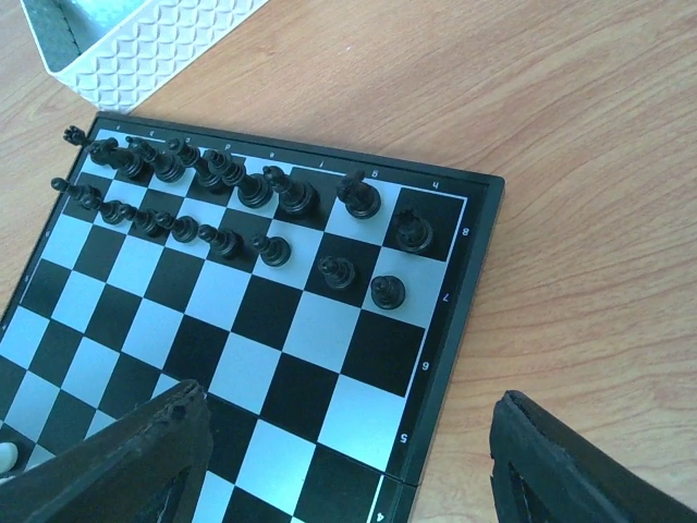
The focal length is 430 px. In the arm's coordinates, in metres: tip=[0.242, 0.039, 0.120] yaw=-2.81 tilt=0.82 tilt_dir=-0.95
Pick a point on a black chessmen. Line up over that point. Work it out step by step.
Black chessmen: pixel (362, 196)
Spot straight below the gripper: (423, 397)
Error right in the image ≈ -0.021 m
Error up in the image ≈ 0.091 m
Image right, in the arm's axes = (cos(yaw), sin(yaw)) = (cos(-2.81), sin(-2.81)) = (-0.946, -0.326)
Image up, in the arm's axes = (-sin(yaw), cos(yaw)) = (0.326, -0.946)
Move = error right × image right + error up × image up = -0.021 × (-0.946, -0.326) + 0.091 × (0.326, -0.946) = (0.050, -0.079) m
New position = tip + move = (0.242, 0.039) + (0.050, -0.079) = (0.292, -0.040) m
Length of the move = √(0.050² + (-0.079)²) = 0.093 m
Lined up to begin with (within 0.02 m)? 0.093 ≥ 0.02, so no
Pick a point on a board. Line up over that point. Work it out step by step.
Board: pixel (325, 381)
Spot straight below the gripper: (423, 397)
Error right in the image ≈ -0.044 m
Error up in the image ≈ 0.007 m
Image right, in the arm's axes = (cos(yaw), sin(yaw)) = (cos(-2.81), sin(-2.81)) = (-0.946, -0.326)
Image up, in the arm's axes = (-sin(yaw), cos(yaw)) = (0.326, -0.946)
Move = error right × image right + error up × image up = -0.044 × (-0.946, -0.326) + 0.007 × (0.326, -0.946) = (0.044, 0.008) m
New position = tip + move = (0.242, 0.039) + (0.044, 0.008) = (0.286, 0.047) m
Length of the move = √(0.044² + 0.008²) = 0.045 m
Lined up to begin with (within 0.02 m)? 0.045 ≥ 0.02, so no
